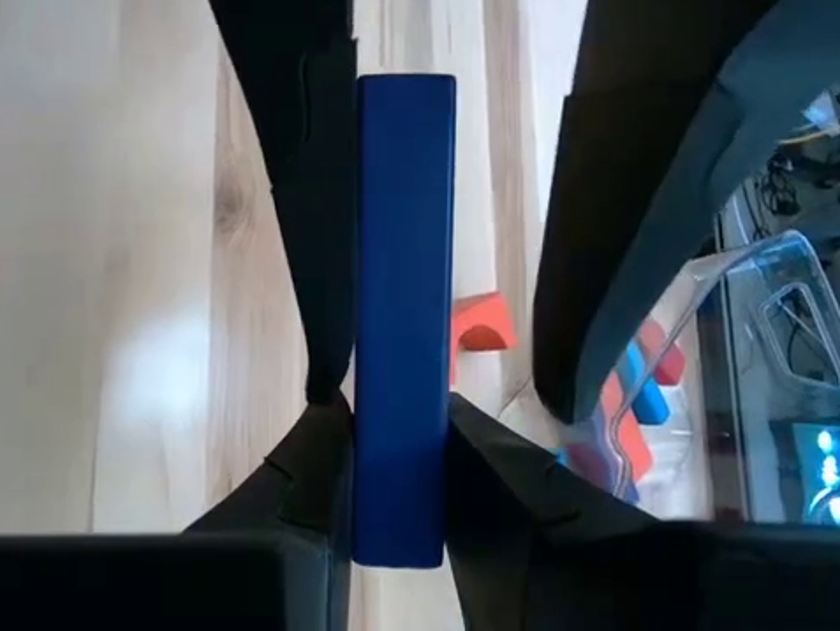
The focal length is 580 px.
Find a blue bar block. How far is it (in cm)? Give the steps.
Location: (407, 103)
Edge pixels: (401, 566), (407, 75)
Span in the image = √((407 − 401)² + (566 − 75)²) = 491 px
Physical span ≈ 7.5 cm
Depth = focal length × physical span / span in the image = 580 × 7.5 / 491 = 8.9 cm
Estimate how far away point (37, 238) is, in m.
0.215
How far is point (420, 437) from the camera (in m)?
0.088
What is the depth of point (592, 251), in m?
0.086
